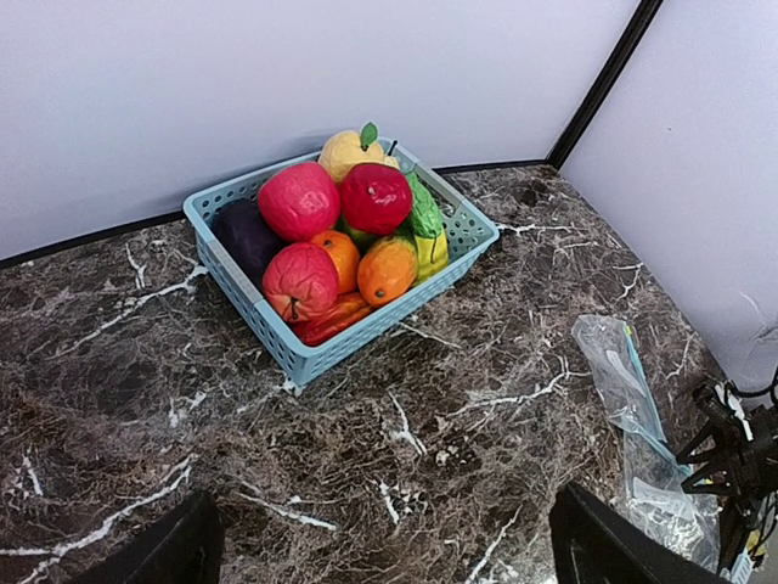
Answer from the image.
Operator: Tell me the sideways distance I'd have to cover to line up with the marble. (Unit: centimetres) Leave out the unit. Count right as positive.
Robot: +3.2
Operator: Robot, how far up or down in your own frame do you need to shift to line up with the food at pixel (300, 197) (centimetres)? Leave out the unit. Use signs: + is up.
Robot: +2.0
Operator: In which direction and by how much should the end effector translate sideways to align with the food at pixel (300, 197) (centimetres)? Leave out the unit. Positive means right.
Robot: -7.3
Operator: Moving forward 45 cm along where it's aimed, does the hand stay short of the marble?
Robot: no
